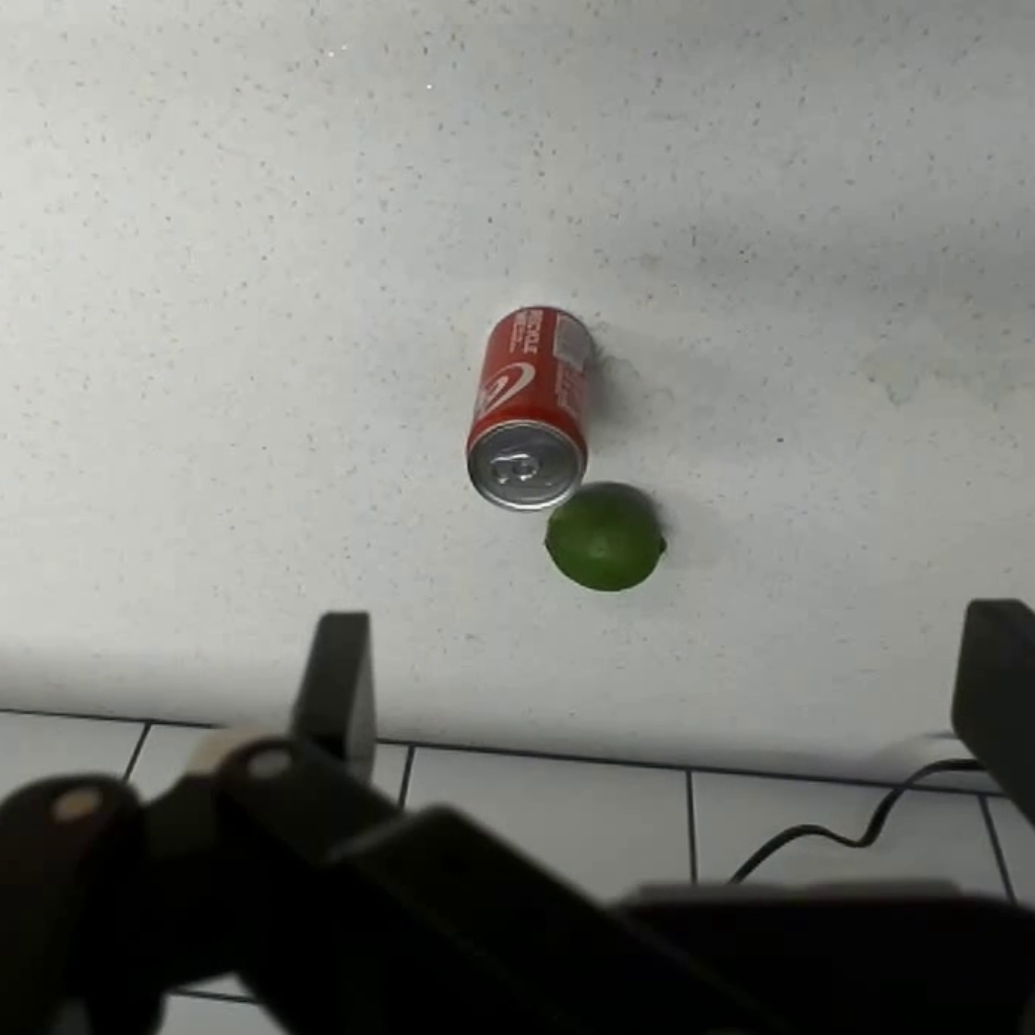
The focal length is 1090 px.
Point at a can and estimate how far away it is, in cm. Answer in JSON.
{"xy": [526, 445], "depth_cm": 49.4}
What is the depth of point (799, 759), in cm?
77.4
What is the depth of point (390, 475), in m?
0.649
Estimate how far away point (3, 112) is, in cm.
52.9
